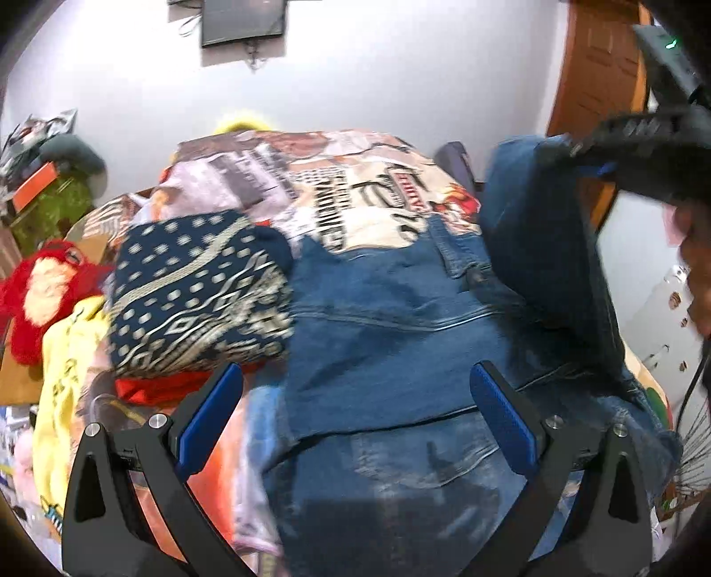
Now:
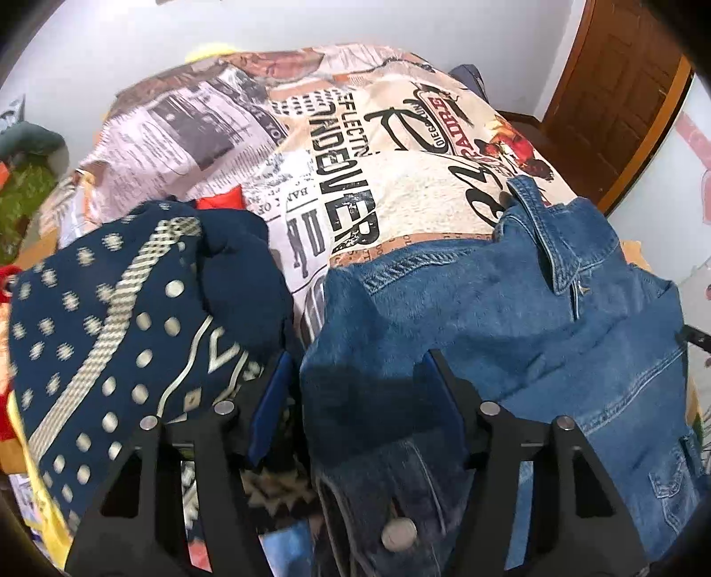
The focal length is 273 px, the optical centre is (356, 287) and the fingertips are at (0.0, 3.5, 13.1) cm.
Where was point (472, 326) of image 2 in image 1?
[385, 282]
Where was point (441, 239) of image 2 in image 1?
[378, 247]
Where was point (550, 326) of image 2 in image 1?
[446, 293]
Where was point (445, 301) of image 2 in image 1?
[372, 270]
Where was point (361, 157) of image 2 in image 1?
[344, 210]
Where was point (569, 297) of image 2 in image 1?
[465, 280]
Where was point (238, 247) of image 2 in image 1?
[274, 237]
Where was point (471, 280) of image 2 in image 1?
[388, 263]
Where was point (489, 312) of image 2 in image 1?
[399, 281]
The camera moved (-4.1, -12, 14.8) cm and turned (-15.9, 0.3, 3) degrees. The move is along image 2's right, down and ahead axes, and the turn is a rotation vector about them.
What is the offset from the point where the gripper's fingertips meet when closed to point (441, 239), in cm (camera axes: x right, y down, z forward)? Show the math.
Same point in image 1: (378, 247)
Lens distortion: small
Corrected for the turn = (378, 247) rotated by (15.9, -0.3, -3) degrees = (374, 163)
Parallax in y = 163 - 239 = -76 px
Pixels from centre = 163 - 287 = -124 px
Depth = (focal length * move down - pixels from centre * move ahead) / parallax = (273 * (-12) - (-124) * 14.8) / (-76) = (-3276 - (-1835.2)) / (-76) = -1440.8 / (-76) = 19.0 cm
Right of the camera ~ 6.2 cm
Down from the camera ~ -3.5 cm
From the fingertips = (right, down, depth) - fingertips = (6.2, -3.5, 19.0) - (0.0, 3.5, 13.1) = (6.2, -7.0, 5.9) cm
Between the fingers? no
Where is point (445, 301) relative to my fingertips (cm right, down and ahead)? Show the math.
Same point in image 1: (372, 270)
Lens distortion: small
Corrected for the turn = (372, 270) rotated by (15.9, -0.3, -3) degrees = (368, 190)
Parallax in y = 190 - 301 = -111 px
Pixels from centre = 190 - 287 = -97 px
Depth = (focal length * move down - pixels from centre * move ahead) / parallax = (273 * (-12) - (-97) * 14.8) / (-111) = (-3276 - (-1435.6)) / (-111) = -1840.4 / (-111) = 16.6 cm
Right of the camera ~ 5.7 cm
Down from the camera ~ 0.8 cm
From the fingertips = (right, down, depth) - fingertips = (5.7, 0.8, 16.6) - (0.0, 3.5, 13.1) = (5.7, -2.7, 3.5) cm
Between the fingers? no
